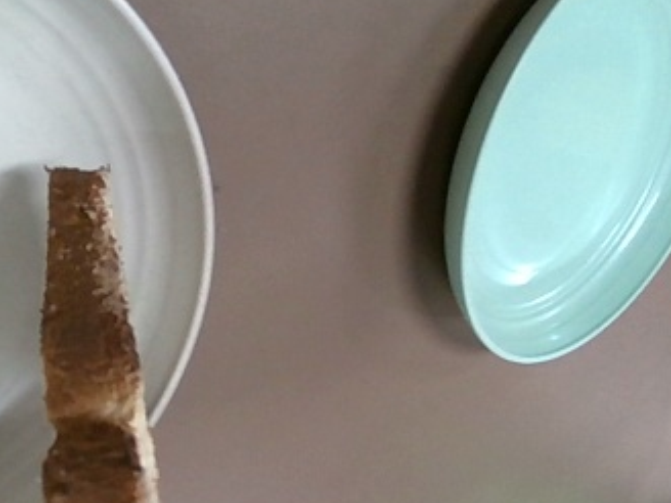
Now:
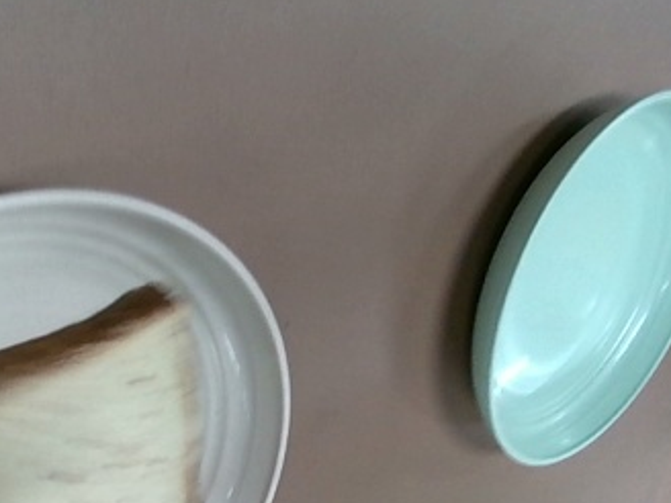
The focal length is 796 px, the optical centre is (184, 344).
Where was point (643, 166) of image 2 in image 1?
[651, 19]
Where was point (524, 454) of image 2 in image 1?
[509, 351]
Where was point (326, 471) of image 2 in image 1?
[278, 360]
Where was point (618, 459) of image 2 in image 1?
[627, 366]
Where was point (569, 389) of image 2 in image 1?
[565, 280]
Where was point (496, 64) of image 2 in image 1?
out of view
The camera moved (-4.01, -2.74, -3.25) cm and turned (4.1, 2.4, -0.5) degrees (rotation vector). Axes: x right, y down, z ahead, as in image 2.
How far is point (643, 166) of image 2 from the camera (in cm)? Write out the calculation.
Same point in image 1: (651, 19)
Lens distortion: small
With the camera's turn undone = (651, 19) rotated by (-4.1, -2.4, 0.5) degrees = (599, 94)
Disparity in y = 94 - 166 = -72 px
Pixels from centre = 94 - 344 = -250 px
Depth = (focal length · move down - pixels from centre · move ahead) / disparity = (796 · (-2.74) - (-250) · (-3.25)) / (-72) = (-2181.04 - 812.5) / (-72) = -2993.54 / (-72) = 41.6 cm
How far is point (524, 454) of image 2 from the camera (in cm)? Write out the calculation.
Same point in image 1: (509, 351)
Lens distortion: small
With the camera's turn undone = (509, 351) rotated by (-4.1, -2.4, 0.5) degrees = (471, 410)
Disparity in x = 471 - 524 = -53 px
Pixels from centre = 471 - 184 = 287 px
Depth = (focal length · move right - pixels from centre · move ahead) / disparity = (796 · (-4.01) - 287 · (-3.25)) / (-53) = (-3191.96 - (-932.75)) / (-53) = -2259.21 / (-53) = 42.6 cm
